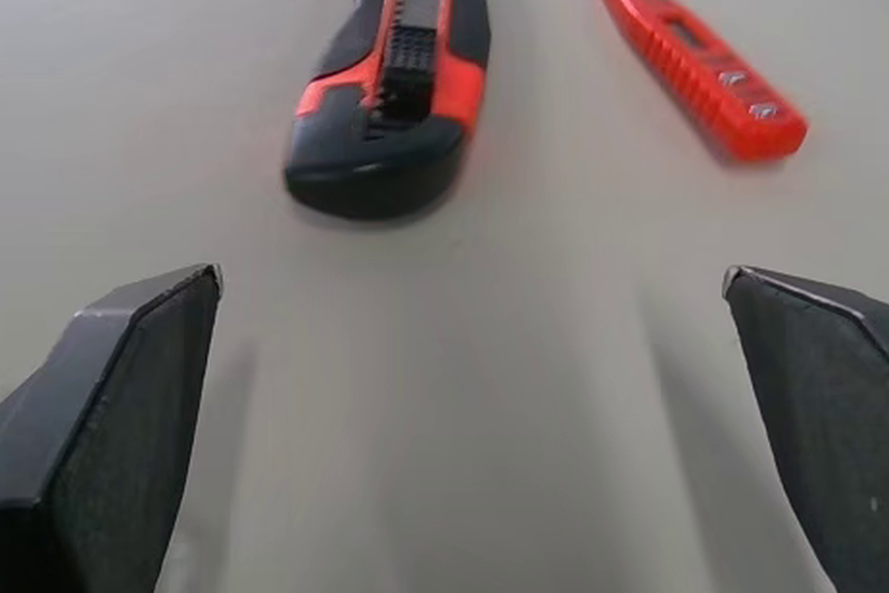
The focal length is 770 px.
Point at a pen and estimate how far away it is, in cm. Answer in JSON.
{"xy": [688, 60], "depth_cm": 18.0}
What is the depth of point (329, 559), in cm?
10.7
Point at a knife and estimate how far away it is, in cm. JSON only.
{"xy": [398, 50], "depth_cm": 16.7}
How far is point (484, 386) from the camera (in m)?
0.128
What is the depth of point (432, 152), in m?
0.150
